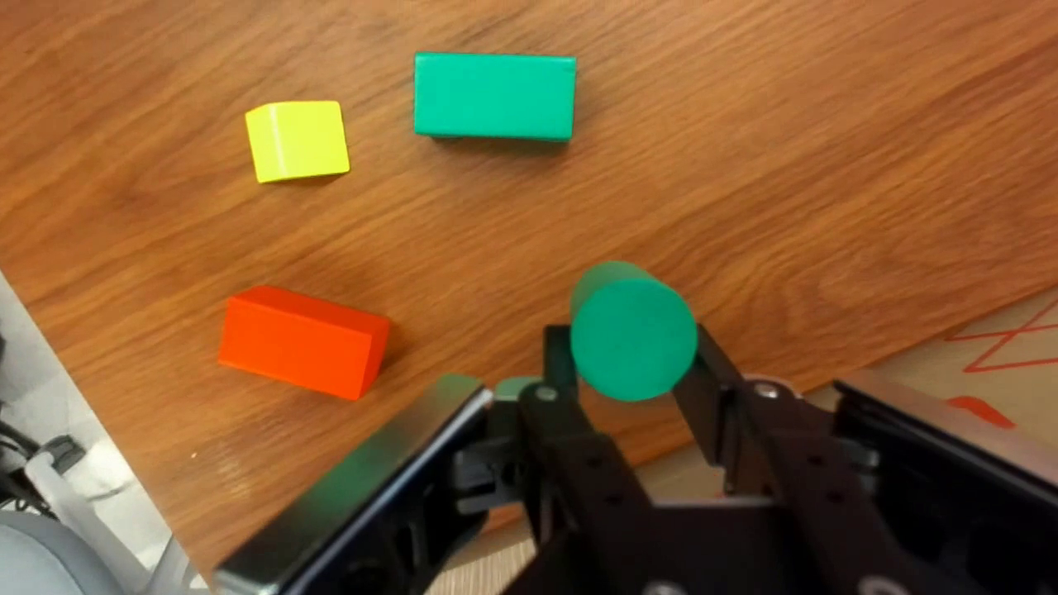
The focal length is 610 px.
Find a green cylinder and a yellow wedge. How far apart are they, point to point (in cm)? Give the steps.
Green cylinder: at (635, 338), depth ≈ 14.8 cm
Yellow wedge: at (298, 140), depth ≈ 24.3 cm
Gap in the image plane ≈ 13.9 cm
Depth gap = 24.3 - 14.8 = 9.5 cm
Total distance = √(gap in the image plane² + depth gap²) = √(13.9² + 9.5²) = 16.8 cm
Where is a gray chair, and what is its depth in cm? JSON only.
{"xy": [38, 549], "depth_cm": 71.0}
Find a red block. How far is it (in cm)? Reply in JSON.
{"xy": [288, 348], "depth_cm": 24.3}
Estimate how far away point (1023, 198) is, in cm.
24.5
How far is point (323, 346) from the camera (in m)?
0.24
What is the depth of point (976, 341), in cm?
25.1
